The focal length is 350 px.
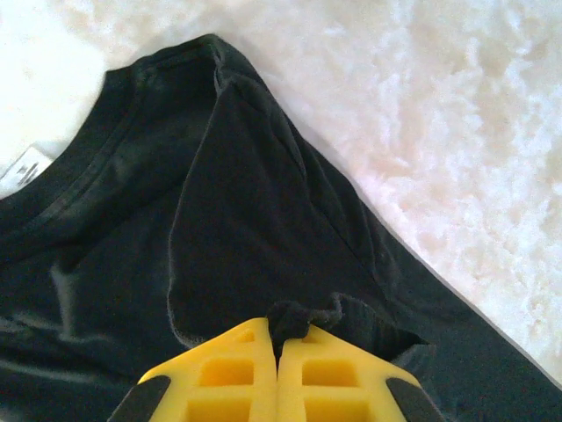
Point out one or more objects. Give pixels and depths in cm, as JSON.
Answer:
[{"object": "collar", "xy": [83, 171], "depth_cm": 20.9}]

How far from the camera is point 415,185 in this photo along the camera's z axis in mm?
299

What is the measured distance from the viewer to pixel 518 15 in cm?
31.6

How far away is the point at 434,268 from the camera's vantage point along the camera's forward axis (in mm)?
311

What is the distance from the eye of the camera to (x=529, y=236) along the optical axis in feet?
1.126

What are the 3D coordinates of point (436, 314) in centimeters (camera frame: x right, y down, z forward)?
(14.4, 9.0, 30.7)

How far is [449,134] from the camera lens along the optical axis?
0.999 ft

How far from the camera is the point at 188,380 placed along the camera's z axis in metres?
0.063

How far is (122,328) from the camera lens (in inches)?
8.69

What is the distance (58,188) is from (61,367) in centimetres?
11.1

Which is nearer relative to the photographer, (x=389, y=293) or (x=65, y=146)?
(x=65, y=146)

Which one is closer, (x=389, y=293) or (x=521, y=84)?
(x=389, y=293)

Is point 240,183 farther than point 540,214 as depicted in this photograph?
No

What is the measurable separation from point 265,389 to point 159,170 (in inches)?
7.34

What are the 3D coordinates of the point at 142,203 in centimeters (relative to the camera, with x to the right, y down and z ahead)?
(-8.7, -0.7, 22.5)

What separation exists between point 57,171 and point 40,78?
0.060 m

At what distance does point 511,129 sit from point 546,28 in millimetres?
103

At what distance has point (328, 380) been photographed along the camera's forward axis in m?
0.073
